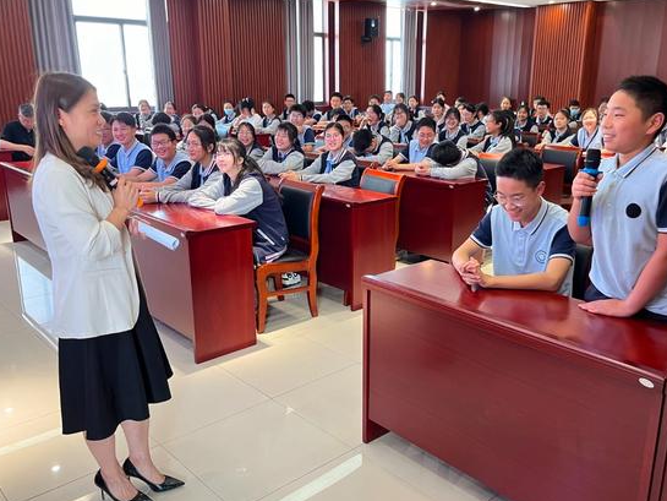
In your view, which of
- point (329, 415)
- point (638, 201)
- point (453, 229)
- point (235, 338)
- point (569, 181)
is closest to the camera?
point (638, 201)

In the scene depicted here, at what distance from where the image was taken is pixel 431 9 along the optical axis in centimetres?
1346

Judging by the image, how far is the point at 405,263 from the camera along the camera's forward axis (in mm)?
4849

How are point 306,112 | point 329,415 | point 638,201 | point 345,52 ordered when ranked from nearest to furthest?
1. point 638,201
2. point 329,415
3. point 306,112
4. point 345,52

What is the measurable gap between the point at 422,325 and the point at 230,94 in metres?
9.06

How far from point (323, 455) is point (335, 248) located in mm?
1788

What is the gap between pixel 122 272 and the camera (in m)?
1.83

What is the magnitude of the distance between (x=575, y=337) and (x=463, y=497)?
0.81 m

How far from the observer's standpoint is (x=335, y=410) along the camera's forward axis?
268 centimetres

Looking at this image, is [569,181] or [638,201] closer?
[638,201]

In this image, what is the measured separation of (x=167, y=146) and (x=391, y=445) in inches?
104

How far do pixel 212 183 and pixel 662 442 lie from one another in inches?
111

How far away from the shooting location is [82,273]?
176 cm

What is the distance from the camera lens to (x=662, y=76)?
37.9 ft

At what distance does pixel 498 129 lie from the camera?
612 cm

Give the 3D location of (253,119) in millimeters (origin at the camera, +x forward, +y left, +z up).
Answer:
(9087, 1197, 1978)

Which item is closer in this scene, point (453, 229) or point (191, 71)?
point (453, 229)

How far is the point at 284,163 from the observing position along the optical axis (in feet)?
15.8

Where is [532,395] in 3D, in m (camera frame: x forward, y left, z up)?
(1.72, -0.59, -0.43)

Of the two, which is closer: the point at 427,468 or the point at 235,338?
the point at 427,468

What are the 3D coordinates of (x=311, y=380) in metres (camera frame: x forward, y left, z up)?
(2.97, 0.11, -0.65)

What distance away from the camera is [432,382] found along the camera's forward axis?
2048 mm

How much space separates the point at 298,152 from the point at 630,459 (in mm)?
3763
